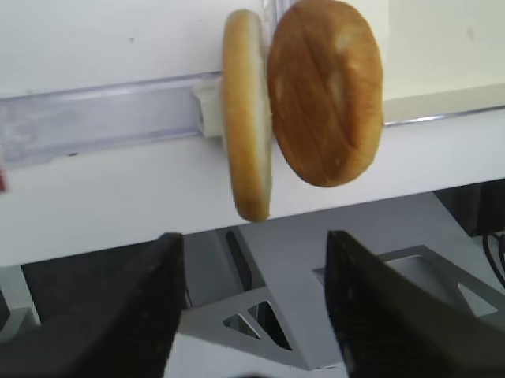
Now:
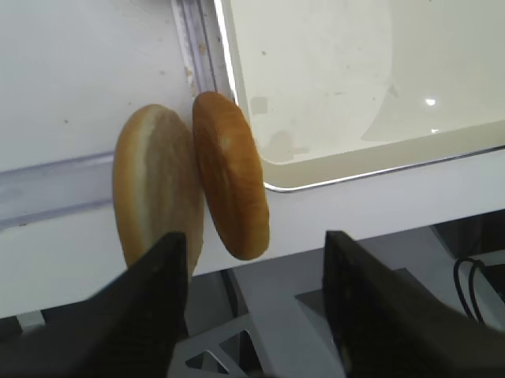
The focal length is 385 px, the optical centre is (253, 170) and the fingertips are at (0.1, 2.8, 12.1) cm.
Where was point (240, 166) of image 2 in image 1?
[362, 65]
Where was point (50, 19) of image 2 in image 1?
out of view
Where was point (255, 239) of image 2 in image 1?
[363, 153]
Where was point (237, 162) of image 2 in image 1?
[359, 61]
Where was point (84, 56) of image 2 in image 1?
out of view
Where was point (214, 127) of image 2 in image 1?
[328, 27]
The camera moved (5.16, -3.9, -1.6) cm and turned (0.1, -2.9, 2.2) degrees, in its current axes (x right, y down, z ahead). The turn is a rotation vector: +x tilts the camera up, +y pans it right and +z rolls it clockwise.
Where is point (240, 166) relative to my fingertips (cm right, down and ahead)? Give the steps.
In image 1: (362, 65)
Lens distortion: small
Without the rotation = (362, 65) rotated by (-0.1, 2.9, -2.2) degrees = (379, 60)
Parallax in x = 379 - 240 = 139 px
Pixels from centre = 379 - 253 = 126 px
Depth = (focal length * move right - pixels from centre * move ahead) / parallax = (385 * 5.16 - 126 * (-1.6)) / 139 = (1986.6 - (-201.6)) / 139 = 2188.2 / 139 = 15.7 cm
Right of the camera = (x - centre x) * depth / focal length = (240 - 253) * 15.7 / 385 = -0.5 cm
Down from the camera = (y - centre y) * depth / focal length = (166 - 170) * 15.7 / 385 = -0.2 cm
From the fingertips = (right, down, depth) - fingertips = (-0.5, -0.2, 15.7) - (0.1, 2.8, 12.1) = (-0.6, -3.0, 3.6) cm
Is that point where the fingertips would close? no
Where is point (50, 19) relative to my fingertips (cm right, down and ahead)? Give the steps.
In image 1: out of view, so can't triangulate
Depth ≈ 21.0 cm
Right of the camera ≈ -10.9 cm
Down from the camera ≈ -8.2 cm
From the fingertips = (right, down, depth) - fingertips = (-10.9, -8.2, 21.0) - (0.1, 2.8, 12.1) = (-11.0, -11.0, 8.9) cm
Is that point where the fingertips would close? no
